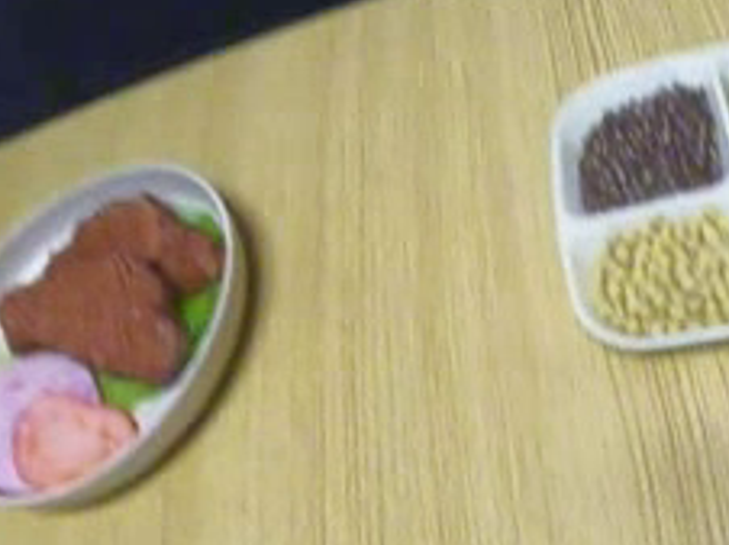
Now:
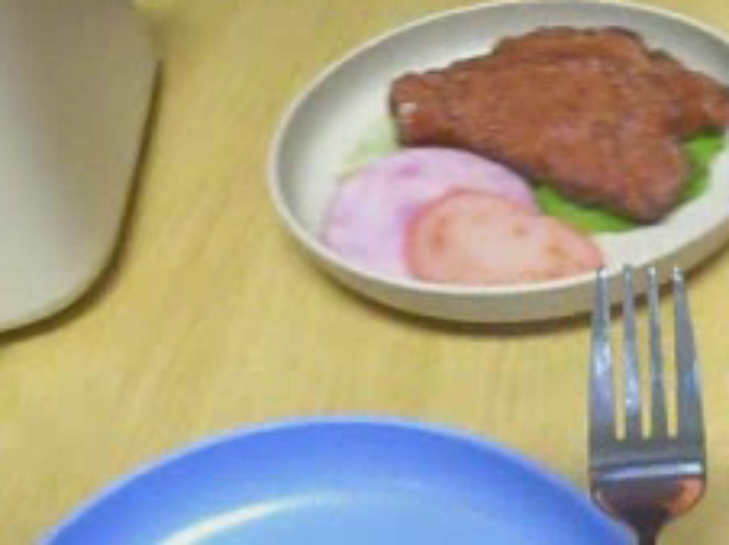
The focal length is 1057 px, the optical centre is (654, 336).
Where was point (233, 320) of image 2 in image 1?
out of view
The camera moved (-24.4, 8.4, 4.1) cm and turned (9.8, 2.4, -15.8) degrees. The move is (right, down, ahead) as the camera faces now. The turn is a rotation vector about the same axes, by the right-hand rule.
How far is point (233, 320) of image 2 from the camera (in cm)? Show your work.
In image 1: out of view, so can't triangulate
Depth by eye: about 36.8 cm
